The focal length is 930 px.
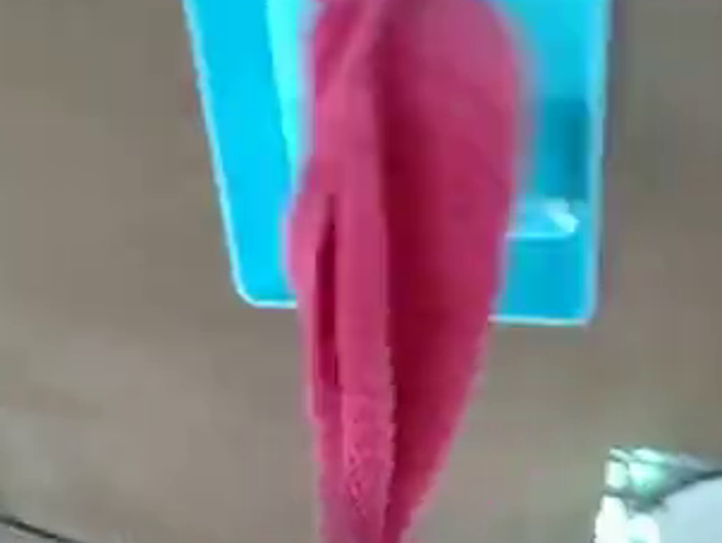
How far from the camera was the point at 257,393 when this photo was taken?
83.0 centimetres

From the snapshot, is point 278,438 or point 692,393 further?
point 278,438

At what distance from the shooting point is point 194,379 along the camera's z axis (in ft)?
2.759

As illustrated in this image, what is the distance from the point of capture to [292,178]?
714mm

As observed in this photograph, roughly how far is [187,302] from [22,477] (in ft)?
1.067

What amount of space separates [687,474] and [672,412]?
0.211ft

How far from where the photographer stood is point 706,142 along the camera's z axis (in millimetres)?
615

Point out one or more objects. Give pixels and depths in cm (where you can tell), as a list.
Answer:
- rag (400, 214)
- storage box (199, 25): 57.3 cm

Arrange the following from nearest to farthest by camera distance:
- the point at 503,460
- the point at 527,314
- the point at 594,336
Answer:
the point at 527,314 < the point at 594,336 < the point at 503,460

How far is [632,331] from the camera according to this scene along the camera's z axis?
2.291 feet

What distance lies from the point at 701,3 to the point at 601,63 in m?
0.112

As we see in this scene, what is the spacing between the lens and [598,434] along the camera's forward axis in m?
0.753

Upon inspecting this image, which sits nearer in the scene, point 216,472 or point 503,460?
point 503,460

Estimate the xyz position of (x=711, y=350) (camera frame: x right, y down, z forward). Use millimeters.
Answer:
(267, 60, 688)

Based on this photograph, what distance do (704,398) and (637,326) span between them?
8.4 cm

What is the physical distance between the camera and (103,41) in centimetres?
70.2

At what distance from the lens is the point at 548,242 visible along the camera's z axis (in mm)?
679

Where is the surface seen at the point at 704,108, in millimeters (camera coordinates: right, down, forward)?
(228, -108, 605)
